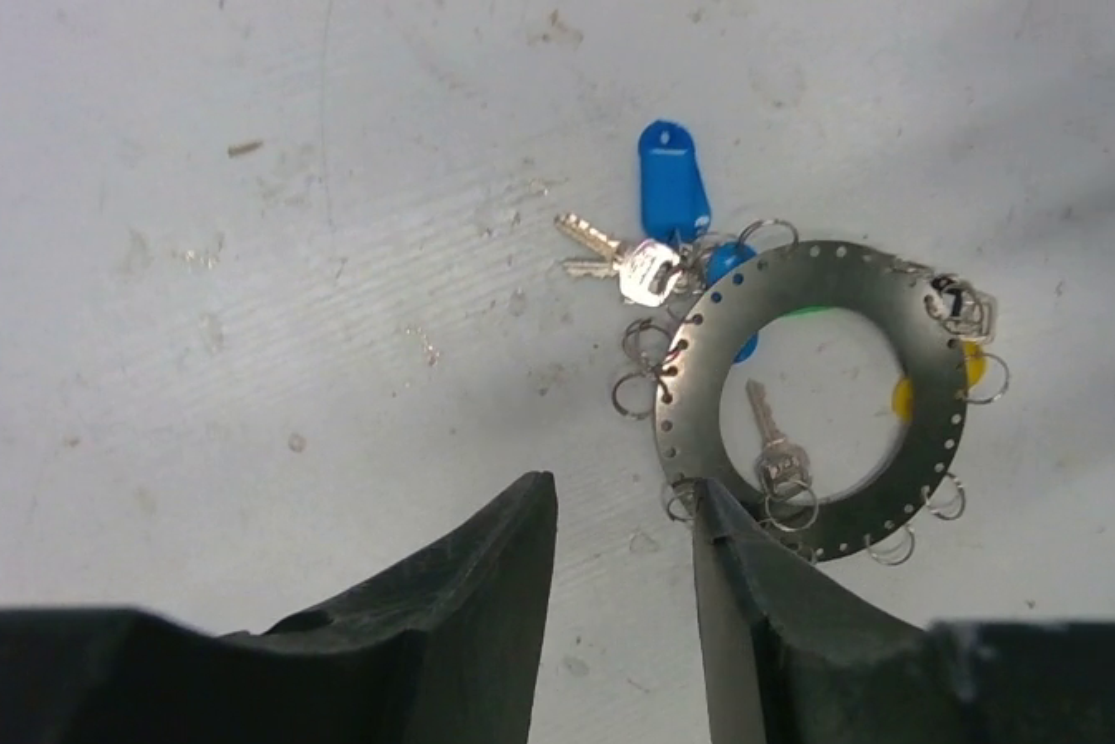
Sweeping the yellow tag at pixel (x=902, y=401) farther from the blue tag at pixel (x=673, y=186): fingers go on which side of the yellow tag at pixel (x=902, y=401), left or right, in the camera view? left
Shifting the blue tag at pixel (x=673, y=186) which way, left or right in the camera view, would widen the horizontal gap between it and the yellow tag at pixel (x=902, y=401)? left
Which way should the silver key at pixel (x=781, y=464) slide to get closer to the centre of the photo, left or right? left
